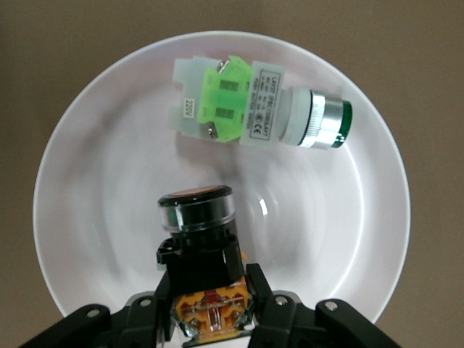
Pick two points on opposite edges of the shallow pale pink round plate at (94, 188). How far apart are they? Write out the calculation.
Real size ≈ 17.6 cm
Opposite edges: (38, 171), (406, 179)
Apparent size = sqrt((406 - 38)^2 + (179 - 171)^2) = 368 px
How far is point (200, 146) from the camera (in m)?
0.15
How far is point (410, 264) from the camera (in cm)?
16.1
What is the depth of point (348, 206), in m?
0.15
